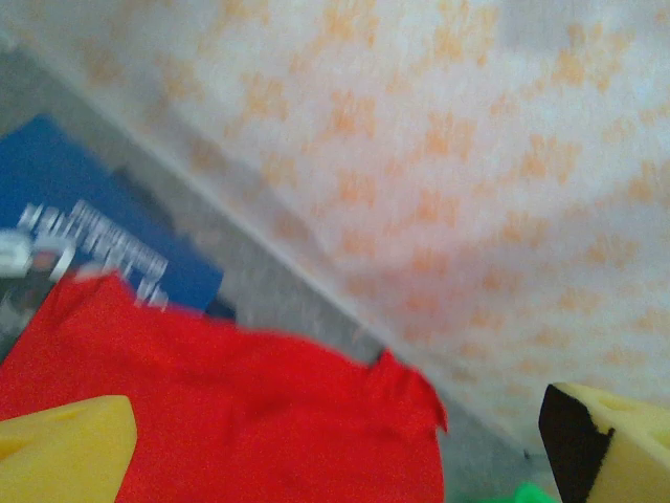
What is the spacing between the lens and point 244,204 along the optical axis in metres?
0.54

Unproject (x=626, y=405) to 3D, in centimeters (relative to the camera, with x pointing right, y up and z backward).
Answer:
(5.6, -2.9, -7.8)

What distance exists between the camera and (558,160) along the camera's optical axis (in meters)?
0.37

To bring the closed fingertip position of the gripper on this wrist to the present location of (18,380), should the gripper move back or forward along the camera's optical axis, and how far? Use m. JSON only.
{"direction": "forward", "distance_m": 0.198}

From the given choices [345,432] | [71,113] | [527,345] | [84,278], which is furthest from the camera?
[527,345]

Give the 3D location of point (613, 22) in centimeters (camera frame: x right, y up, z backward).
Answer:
(19.8, 16.0, -28.4)

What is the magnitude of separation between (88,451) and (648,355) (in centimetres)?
66.5

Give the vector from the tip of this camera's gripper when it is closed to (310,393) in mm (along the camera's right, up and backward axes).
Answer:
(-26, -141, -420)

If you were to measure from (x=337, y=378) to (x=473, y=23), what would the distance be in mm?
436

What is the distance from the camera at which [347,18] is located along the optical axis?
0.33 m

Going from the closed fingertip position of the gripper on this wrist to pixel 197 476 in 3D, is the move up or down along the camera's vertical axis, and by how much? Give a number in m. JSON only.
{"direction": "down", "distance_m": 0.167}

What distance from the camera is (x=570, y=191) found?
1.289ft

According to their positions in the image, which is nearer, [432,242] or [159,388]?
[159,388]

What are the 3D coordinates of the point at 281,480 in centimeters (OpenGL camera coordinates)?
(-5.3, -24.6, -44.1)

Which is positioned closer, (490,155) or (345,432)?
(490,155)

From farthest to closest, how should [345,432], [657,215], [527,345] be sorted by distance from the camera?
[527,345] → [345,432] → [657,215]

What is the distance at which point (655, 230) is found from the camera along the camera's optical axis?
0.40 m

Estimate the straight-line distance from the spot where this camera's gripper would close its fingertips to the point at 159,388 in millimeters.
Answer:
320

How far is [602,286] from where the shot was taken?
473 mm

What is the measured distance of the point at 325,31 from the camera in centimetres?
34.7

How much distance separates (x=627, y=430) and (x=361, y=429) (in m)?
0.53

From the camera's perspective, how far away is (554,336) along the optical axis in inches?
22.43

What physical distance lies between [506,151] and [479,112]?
0.05 meters

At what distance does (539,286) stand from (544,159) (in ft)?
0.62

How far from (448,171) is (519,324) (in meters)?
0.28

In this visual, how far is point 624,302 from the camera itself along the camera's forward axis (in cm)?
48.0

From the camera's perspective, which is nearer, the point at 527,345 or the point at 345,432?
the point at 345,432
